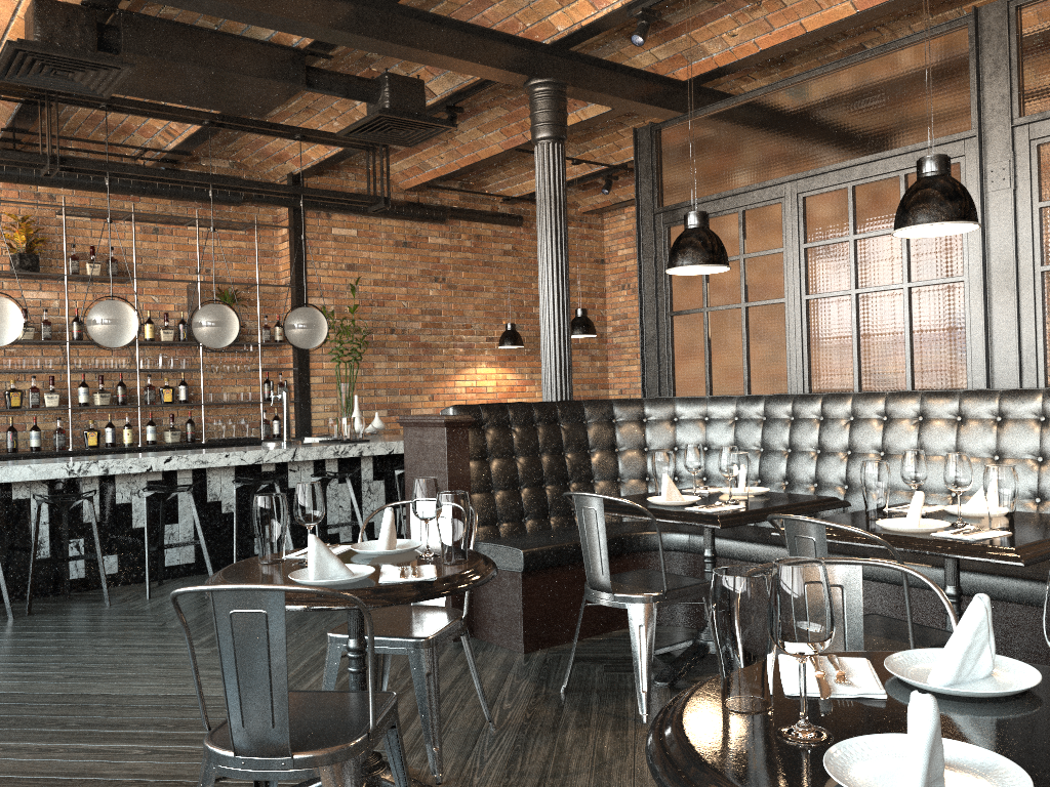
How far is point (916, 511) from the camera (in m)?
2.974
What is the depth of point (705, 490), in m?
4.375
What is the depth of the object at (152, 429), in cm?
833.2
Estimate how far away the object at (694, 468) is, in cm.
412.1
